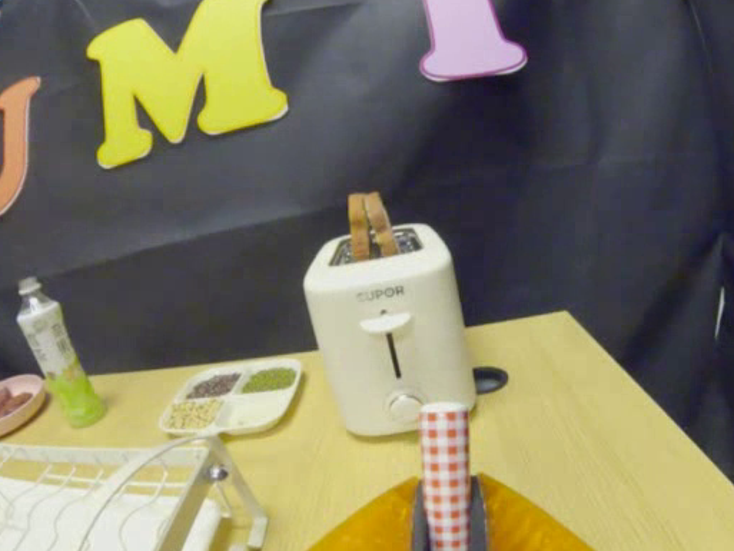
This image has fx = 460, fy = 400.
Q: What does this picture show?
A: A white toaster holding bread stands on a light wooden table with a divided tray of beans, a bottle and a white wire rack, in front of a dark cloth with colourful letters.
Q: The white divided tray at 235,397 or the toaster at 389,337, which one's closer?
A: the toaster
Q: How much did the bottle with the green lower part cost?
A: I can't tell what the bottle cost from the photo.
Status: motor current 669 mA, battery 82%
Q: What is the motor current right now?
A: The motor current is 669 mA.
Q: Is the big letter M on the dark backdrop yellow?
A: Yes, it's yellow.
Q: If I'm looking through this camera, how far away is pixel 431,163 in cm? No need to be exact. Say it as you would aloud.
A: sixty-six centimetres
